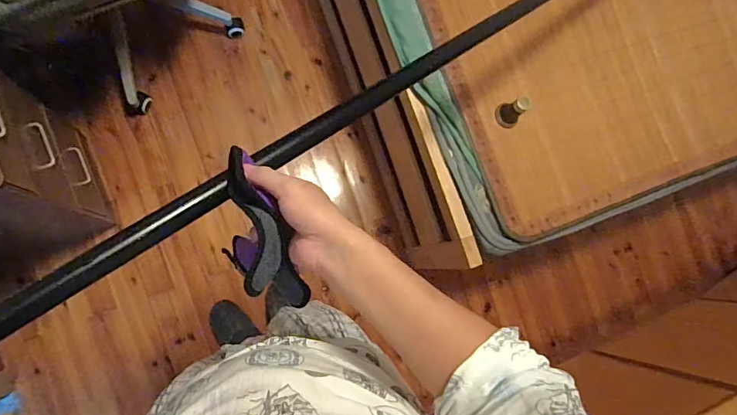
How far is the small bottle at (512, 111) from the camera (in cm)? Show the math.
Endpoints: (495, 109), (529, 109)
Physical size ≈ 8.2 cm
Size in the image = 529 - 495 = 34 px
Focal length ≈ 440 px
Distance = focal length · physical size / size in the image = 440 · 8.2 / 34 = 106.1 cm
